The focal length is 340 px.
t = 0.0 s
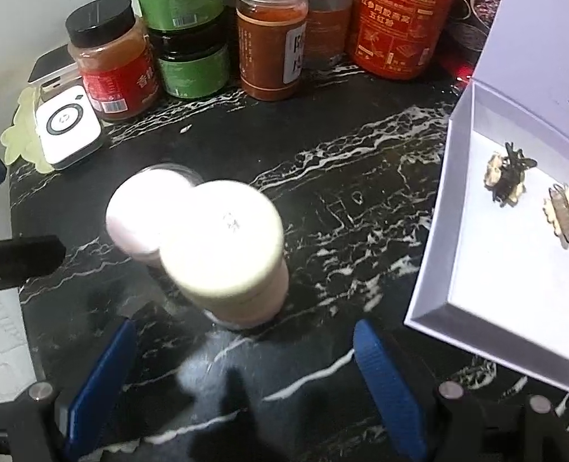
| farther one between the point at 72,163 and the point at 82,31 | The point at 72,163 |
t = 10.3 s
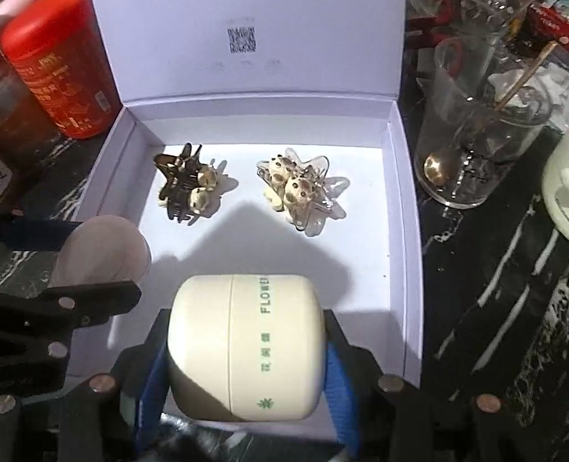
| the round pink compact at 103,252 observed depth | 15.2 centimeters |
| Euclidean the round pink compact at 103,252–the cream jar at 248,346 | 10.1 centimeters |
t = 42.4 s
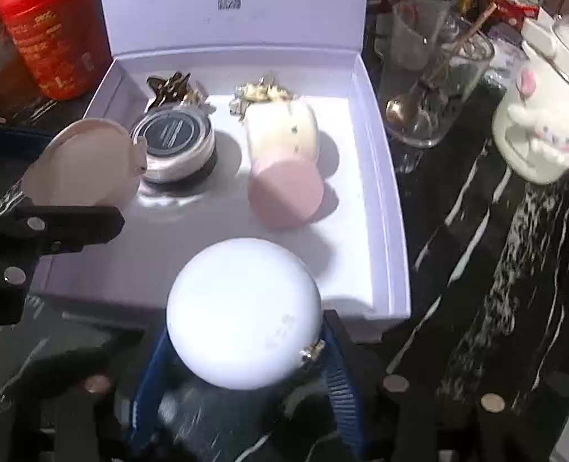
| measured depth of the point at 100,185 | 14.0 centimeters |
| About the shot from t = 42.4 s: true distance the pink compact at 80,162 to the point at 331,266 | 16.8 centimeters |
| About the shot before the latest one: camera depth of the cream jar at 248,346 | 9.2 centimeters |
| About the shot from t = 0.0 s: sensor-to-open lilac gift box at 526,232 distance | 26.6 centimeters |
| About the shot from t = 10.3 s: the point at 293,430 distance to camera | 18.8 centimeters |
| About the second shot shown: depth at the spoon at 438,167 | 22.8 centimeters |
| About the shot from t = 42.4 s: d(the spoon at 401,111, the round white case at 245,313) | 23.5 centimeters |
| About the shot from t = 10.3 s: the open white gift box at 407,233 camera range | 19.7 centimeters |
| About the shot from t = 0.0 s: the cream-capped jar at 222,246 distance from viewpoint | 13.3 centimeters |
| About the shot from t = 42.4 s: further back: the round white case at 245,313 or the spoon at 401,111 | The spoon |
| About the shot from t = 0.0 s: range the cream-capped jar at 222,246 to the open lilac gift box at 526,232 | 28.7 centimeters |
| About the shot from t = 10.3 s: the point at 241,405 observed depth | 8.8 centimeters |
